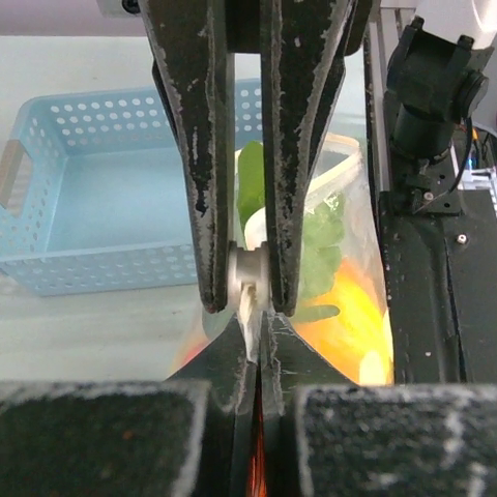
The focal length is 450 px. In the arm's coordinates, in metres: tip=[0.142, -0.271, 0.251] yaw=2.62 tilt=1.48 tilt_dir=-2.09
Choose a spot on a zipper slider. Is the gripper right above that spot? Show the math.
Zipper slider: at (246, 274)
Where the gripper would land: (261, 305)
Offset right in the image ≈ 0.001 m
Offset up in the image ≈ -0.018 m, after correcting for the viewing angle (in raw pixels, the point is above the landing spot)
Image right, in the arm's axes = (cos(yaw), sin(yaw)) = (cos(2.62), sin(2.62)) = (-0.867, 0.498)
Image up, in the arm's axes = (-sin(yaw), cos(yaw)) = (-0.498, -0.867)
Move = offset right * image right + offset up * image up = 0.001 * (-0.867, 0.498) + (-0.018) * (-0.498, -0.867) = (0.008, 0.016) m
New position = tip + move = (0.142, -0.271) + (0.008, 0.016) = (0.150, -0.255) m
Length of the move = sqrt(0.008^2 + 0.016^2) = 0.018 m
Lined up (within 0.02 m)? 0.018 < 0.02, so yes
